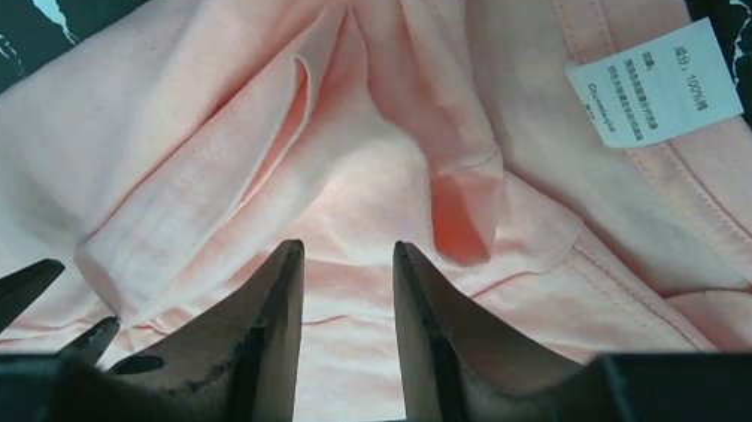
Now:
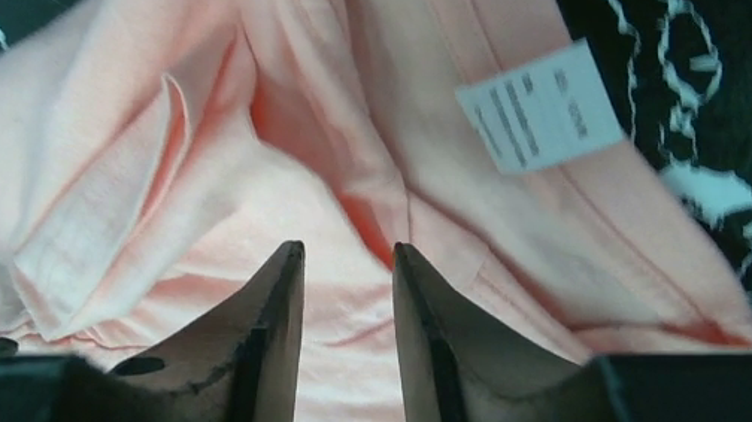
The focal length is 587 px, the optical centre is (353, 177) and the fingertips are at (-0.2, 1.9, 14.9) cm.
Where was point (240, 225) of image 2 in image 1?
[325, 205]
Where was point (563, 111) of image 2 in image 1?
[683, 86]
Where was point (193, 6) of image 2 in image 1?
out of view
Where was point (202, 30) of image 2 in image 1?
[306, 12]
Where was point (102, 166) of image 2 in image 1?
[191, 152]
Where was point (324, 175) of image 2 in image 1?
[427, 153]
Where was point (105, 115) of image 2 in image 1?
[197, 101]
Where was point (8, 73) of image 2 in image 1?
[91, 61]
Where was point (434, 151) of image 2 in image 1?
[536, 128]
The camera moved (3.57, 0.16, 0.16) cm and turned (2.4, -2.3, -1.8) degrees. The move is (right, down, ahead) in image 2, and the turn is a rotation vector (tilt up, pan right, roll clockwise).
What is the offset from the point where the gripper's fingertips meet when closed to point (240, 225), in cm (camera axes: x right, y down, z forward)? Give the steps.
Same point in image 1: (325, 205)
Lens distortion: small
With the camera's turn undone = (325, 205) rotated by (-2.4, 2.3, 1.8) degrees = (347, 229)
Disparity in x = 347 - 240 = 107 px
Pixels from centre = 347 - 353 = -6 px
Depth = (focal length · move right - pixels from centre · move ahead) / disparity = (587 · 3.57 - (-6) · 0.16) / 107 = (2095.59 - (-0.96)) / 107 = 2096.55 / 107 = 19.6 cm
Right of the camera = (x - centre x) · depth / focal length = (240 - 353) · 19.6 / 587 = -3.8 cm
Down from the camera = (y - centre y) · depth / focal length = (225 - 177) · 19.6 / 587 = 1.6 cm
Offset = (right, down, depth) - fingertips = (-3.8, 1.6, 19.6) - (-0.2, 1.9, 14.9) = (-3.6, -0.3, 4.7) cm
Between the fingers? no
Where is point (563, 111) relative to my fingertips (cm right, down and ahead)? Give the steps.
Same point in image 1: (683, 86)
Lens distortion: small
With the camera's turn undone = (683, 86) rotated by (-2.4, 2.3, 1.8) degrees = (715, 120)
Disparity in x = 715 - 563 = 152 px
Pixels from centre = 715 - 353 = 362 px
Depth = (focal length · move right - pixels from centre · move ahead) / disparity = (587 · 3.57 - 362 · 0.16) / 152 = (2095.59 - 57.92) / 152 = 2037.67 / 152 = 13.4 cm
Right of the camera = (x - centre x) · depth / focal length = (563 - 353) · 13.4 / 587 = 4.8 cm
Down from the camera = (y - centre y) · depth / focal length = (111 - 177) · 13.4 / 587 = -1.5 cm
Offset = (right, down, depth) - fingertips = (4.8, -1.5, 13.4) - (-0.2, 1.9, 14.9) = (5.0, -3.4, -1.5) cm
Between the fingers? no
